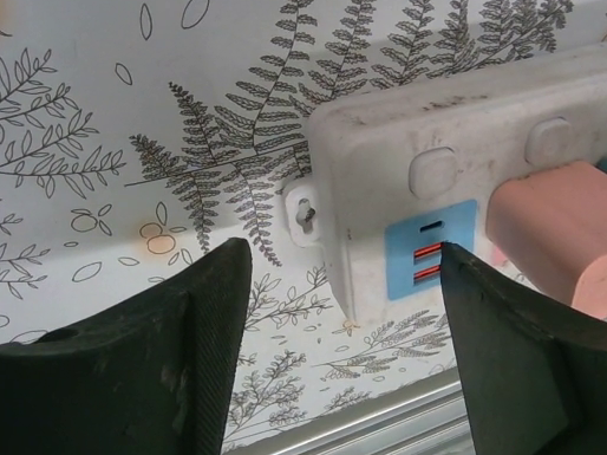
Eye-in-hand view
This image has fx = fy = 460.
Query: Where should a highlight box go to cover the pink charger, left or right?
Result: right
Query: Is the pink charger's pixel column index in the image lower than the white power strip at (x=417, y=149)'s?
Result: no
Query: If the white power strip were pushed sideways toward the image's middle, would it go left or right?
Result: left
